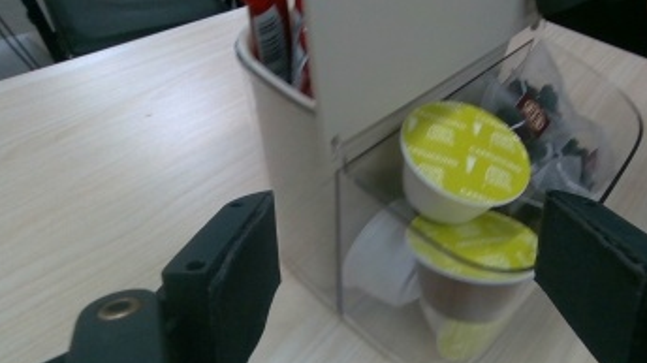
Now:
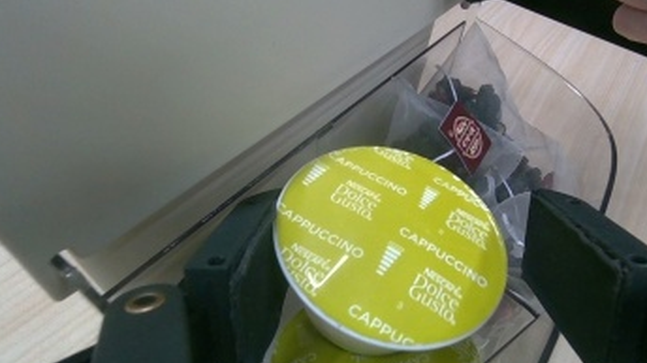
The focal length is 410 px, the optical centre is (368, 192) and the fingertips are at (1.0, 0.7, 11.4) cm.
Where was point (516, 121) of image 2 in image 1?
[569, 110]
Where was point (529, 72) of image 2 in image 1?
[590, 82]
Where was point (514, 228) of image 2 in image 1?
[566, 173]
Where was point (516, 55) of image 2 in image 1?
[579, 68]
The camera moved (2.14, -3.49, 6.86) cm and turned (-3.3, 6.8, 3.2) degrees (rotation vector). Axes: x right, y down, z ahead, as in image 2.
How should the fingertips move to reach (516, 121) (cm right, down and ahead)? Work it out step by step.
Match in image 1: (569, 110)
Lens distortion: small
Without the rotation = (569, 110) rotated by (3.3, -6.8, -3.2) degrees = (509, 80)
Shift in y = 80 − 121 = -41 px
Pixels from centre = 80 − 192 = -112 px
Depth = (focal length × move down − pixels from centre × move ahead) / shift = (410 × (-3.49) − (-112) × 6.86) / (-41) = (-1430.9 − (-768.32)) / (-41) = -662.58 / (-41) = 16.2 cm
Right of the camera = (x − centre x) × depth / focal length = (516 − 368) × 16.2 / 410 = 5.8 cm
Down from the camera = (y − centre y) × depth / focal length = (121 − 192) × 16.2 / 410 = -2.8 cm
From the fingertips = (right, down, depth) − fingertips = (5.8, -2.8, 16.2) − (1.0, 0.7, 11.4) = (4.8, -3.5, 4.8) cm
If I closed now, would that point be between the fingertips? no
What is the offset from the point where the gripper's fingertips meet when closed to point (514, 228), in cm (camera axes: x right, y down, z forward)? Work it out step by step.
Match in image 1: (566, 173)
Lens distortion: small
Without the rotation = (566, 173) rotated by (3.3, -6.8, -3.2) degrees = (508, 141)
Shift in y = 141 − 228 = -87 px
Pixels from centre = 141 − 192 = -51 px
Depth = (focal length × move down − pixels from centre × move ahead) / shift = (410 × (-3.49) − (-51) × 6.86) / (-87) = (-1430.9 − (-349.86)) / (-87) = -1081.04 / (-87) = 12.4 cm
Right of the camera = (x − centre x) × depth / focal length = (514 − 368) × 12.4 / 410 = 4.4 cm
Down from the camera = (y − centre y) × depth / focal length = (228 − 192) × 12.4 / 410 = 1.1 cm
From the fingertips = (right, down, depth) − fingertips = (4.4, 1.1, 12.4) − (1.0, 0.7, 11.4) = (3.4, 0.4, 1.0) cm
If I closed now, would that point be between the fingertips? maybe
